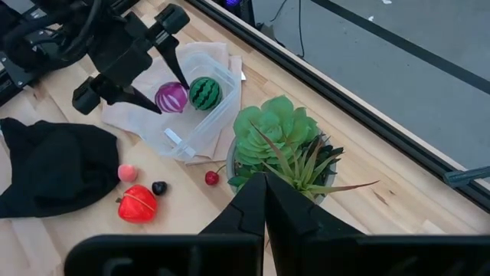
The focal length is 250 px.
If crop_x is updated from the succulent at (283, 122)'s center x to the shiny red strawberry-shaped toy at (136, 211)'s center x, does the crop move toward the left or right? Left
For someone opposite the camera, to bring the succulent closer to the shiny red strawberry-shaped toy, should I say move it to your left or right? Right
